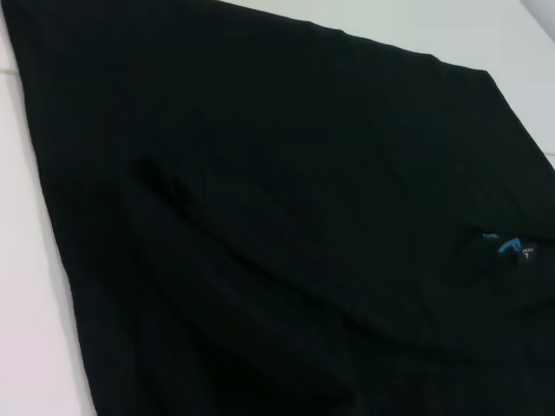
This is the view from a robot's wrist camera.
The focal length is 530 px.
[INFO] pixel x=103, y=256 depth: 0.227 meters.
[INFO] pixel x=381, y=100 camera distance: 0.452 meters.
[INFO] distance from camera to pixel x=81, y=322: 0.208 meters.
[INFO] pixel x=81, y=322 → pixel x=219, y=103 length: 0.176 meters.
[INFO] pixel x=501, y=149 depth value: 0.512 meters.
